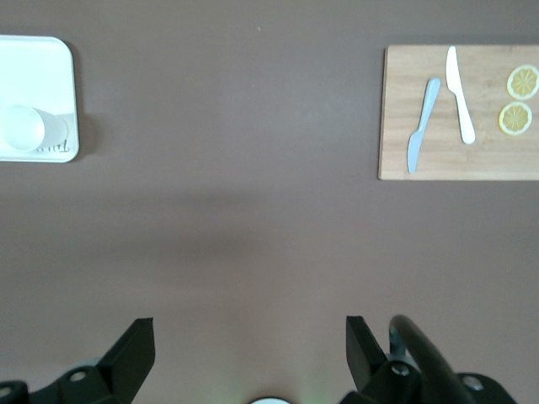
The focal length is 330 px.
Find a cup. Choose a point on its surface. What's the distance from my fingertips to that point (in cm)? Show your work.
Where the fingertips would meet: at (250, 322), depth ≈ 16.4 cm
Cup: at (29, 128), depth ≈ 58.5 cm
Ahead = object depth - fingertip depth = 58.5 - 16.4 = 42.1 cm
Right of the fingertips ≈ -42.9 cm
Down from the fingertips ≈ -19.6 cm
Total distance = √(ahead² + right² + down²) = √(42.1² + (-42.9)² + (-19.6)²) = 63.2 cm
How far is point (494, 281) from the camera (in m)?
0.663
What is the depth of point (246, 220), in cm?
64.2
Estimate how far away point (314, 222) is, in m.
0.643
